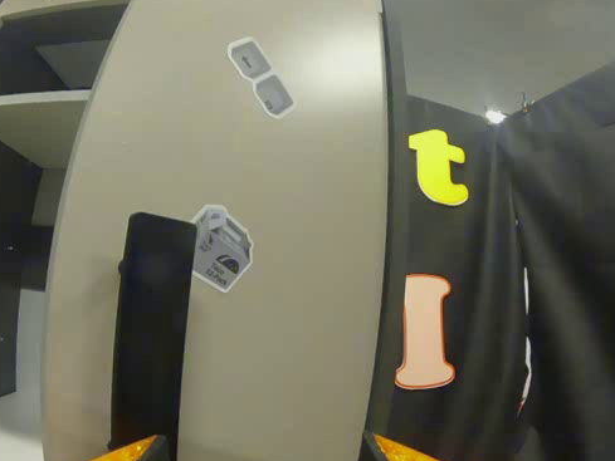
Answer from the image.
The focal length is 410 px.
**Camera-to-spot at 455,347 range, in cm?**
92 centimetres

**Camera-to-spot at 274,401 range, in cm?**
26 centimetres

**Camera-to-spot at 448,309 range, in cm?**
95 centimetres

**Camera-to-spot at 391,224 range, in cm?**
34 centimetres

